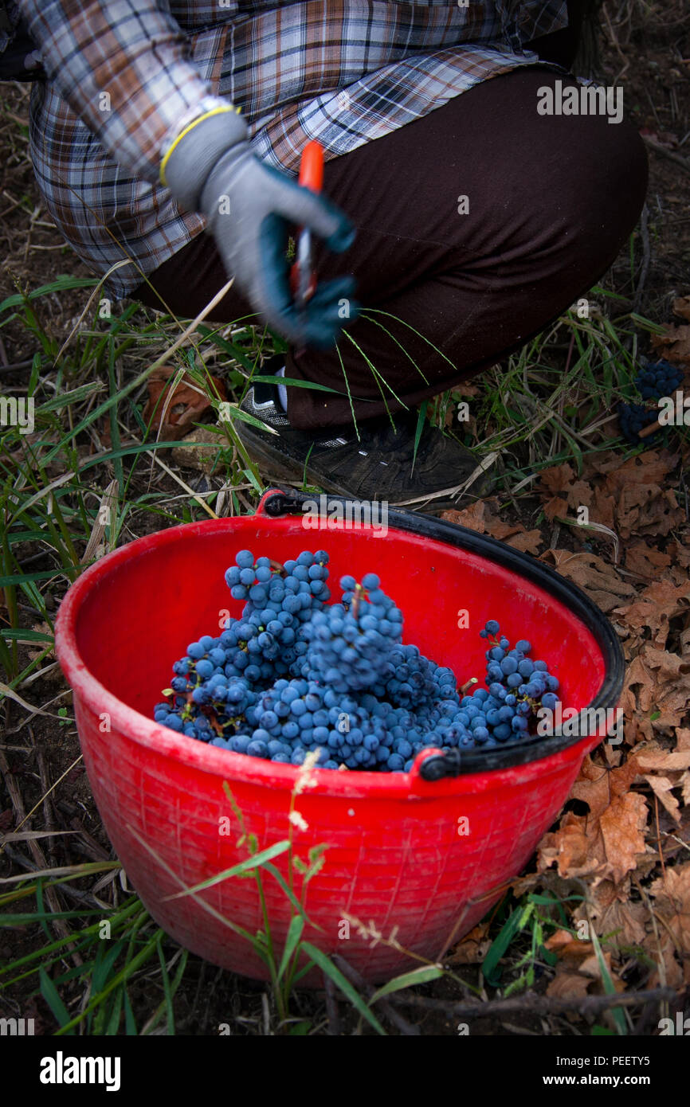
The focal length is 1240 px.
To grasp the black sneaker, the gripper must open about 0.09 metres.
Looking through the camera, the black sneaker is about 1.39 metres away.
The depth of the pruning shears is 0.94 metres.
